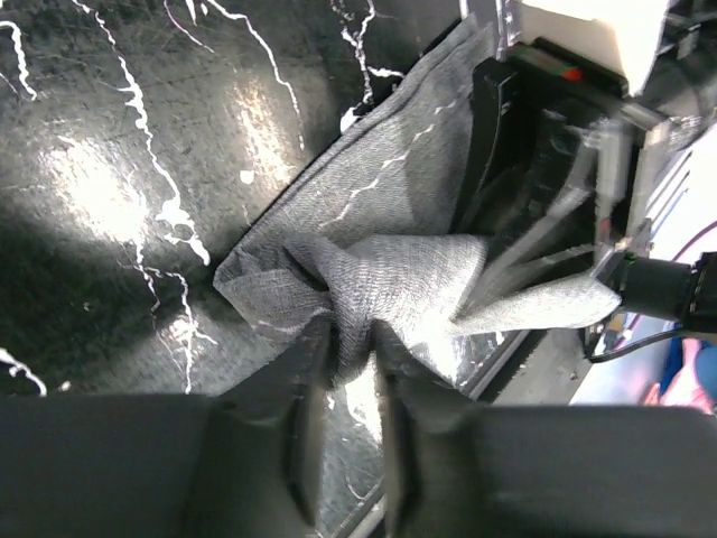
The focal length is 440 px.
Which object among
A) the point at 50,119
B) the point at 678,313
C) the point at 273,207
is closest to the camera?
the point at 50,119

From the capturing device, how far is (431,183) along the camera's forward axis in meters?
0.240

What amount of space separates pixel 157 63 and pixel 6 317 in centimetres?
8.8

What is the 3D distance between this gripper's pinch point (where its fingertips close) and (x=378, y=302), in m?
0.022

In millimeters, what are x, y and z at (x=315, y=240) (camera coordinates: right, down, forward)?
(-18, -13, 177)

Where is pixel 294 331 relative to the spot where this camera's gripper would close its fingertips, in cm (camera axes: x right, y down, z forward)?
(-2.3, 0.3, 1.6)

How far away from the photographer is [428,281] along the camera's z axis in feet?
0.629

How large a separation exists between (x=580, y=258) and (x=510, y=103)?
8.4cm

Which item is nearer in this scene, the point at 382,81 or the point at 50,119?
the point at 50,119

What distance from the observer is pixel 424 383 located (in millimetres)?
89

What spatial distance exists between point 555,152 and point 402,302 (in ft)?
0.275

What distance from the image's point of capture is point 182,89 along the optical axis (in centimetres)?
14.3

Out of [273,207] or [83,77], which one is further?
[273,207]

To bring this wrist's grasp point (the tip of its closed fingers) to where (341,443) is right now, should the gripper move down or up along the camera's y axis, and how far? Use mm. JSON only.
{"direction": "down", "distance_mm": 70}

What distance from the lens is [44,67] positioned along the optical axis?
0.118 m

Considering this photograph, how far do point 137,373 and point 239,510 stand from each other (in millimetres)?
117

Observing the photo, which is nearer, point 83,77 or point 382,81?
point 83,77

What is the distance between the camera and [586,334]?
17.17 inches

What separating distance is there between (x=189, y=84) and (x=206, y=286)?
70 mm

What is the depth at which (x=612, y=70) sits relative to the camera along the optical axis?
6.27 inches

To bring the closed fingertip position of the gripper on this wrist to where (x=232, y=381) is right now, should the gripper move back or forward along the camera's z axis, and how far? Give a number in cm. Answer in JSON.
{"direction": "forward", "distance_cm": 2.8}

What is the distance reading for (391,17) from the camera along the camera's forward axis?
198 mm

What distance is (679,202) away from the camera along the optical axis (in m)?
0.639

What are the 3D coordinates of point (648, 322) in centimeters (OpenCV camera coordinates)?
(40.5, 6.9, 60.8)

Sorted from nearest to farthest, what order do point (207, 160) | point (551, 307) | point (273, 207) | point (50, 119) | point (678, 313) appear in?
point (50, 119), point (207, 160), point (273, 207), point (551, 307), point (678, 313)

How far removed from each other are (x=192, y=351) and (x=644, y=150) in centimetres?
18.5

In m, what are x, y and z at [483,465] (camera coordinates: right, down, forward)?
(0.010, 0.015, 0.035)
